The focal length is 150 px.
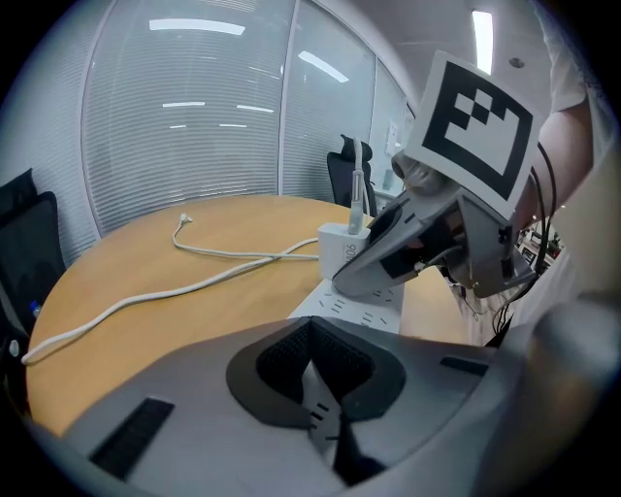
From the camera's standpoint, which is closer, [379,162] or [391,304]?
[391,304]

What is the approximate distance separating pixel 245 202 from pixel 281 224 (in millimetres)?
318

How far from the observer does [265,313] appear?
0.139 m

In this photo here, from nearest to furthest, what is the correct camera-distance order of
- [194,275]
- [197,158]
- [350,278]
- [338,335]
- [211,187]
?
[338,335] → [350,278] → [194,275] → [197,158] → [211,187]

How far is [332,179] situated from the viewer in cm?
91.6

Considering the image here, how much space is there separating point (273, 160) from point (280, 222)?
649mm

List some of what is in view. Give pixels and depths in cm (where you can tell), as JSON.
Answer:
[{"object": "black-and-white square markers", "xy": [474, 120]}, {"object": "white charger", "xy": [344, 249], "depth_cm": 13.5}]

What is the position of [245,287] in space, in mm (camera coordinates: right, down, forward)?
(-79, 51, 168)

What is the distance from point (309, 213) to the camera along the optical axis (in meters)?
0.485

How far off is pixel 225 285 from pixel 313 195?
109.6cm

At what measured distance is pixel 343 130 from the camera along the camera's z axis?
1037 millimetres

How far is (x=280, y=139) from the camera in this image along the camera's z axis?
0.767 metres

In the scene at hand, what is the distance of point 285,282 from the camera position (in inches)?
7.21

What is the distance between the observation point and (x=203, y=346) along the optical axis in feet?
0.203

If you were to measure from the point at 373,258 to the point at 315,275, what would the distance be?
4.38 inches

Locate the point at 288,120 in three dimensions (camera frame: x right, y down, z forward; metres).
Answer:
(-0.134, -0.777, 0.736)

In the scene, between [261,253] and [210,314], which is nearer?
[210,314]

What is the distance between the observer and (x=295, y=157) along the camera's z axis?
893mm
